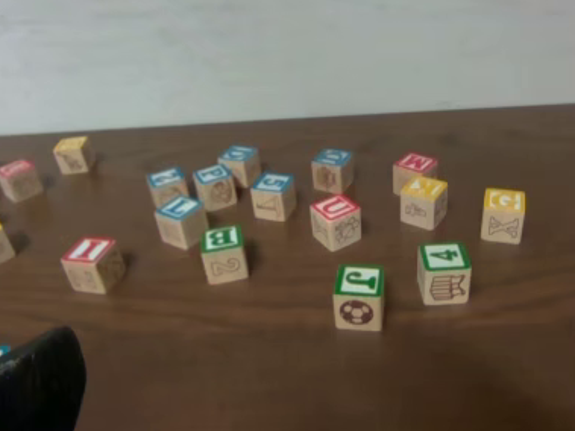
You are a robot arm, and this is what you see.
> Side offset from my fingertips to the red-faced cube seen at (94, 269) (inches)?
6.6 inches left.
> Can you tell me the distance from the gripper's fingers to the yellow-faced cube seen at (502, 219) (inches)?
Approximately 12.4 inches.
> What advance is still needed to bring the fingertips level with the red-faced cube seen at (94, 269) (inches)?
Approximately 9.0 inches.
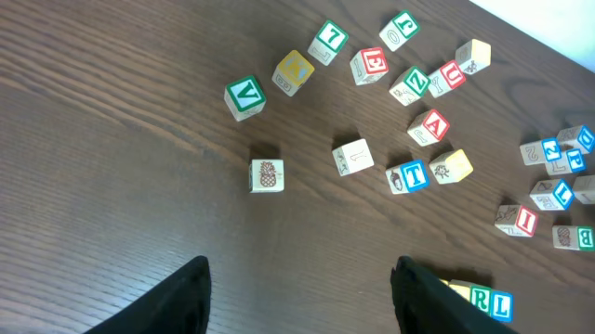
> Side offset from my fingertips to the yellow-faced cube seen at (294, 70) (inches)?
0.2 inches left.
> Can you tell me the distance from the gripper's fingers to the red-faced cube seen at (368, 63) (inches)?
Approximately 11.6 inches.
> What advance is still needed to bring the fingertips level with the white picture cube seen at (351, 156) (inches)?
Approximately 8.5 inches.
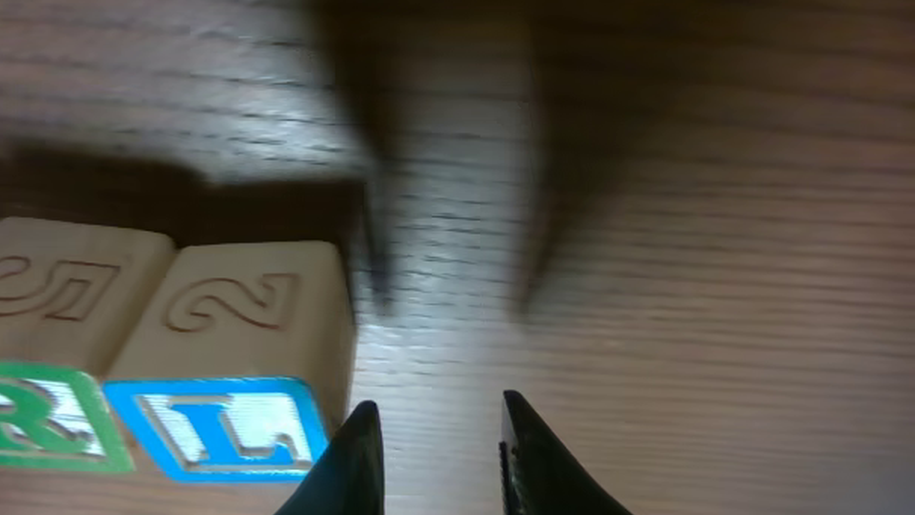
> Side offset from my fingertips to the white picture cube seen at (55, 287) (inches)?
2.3 inches left.
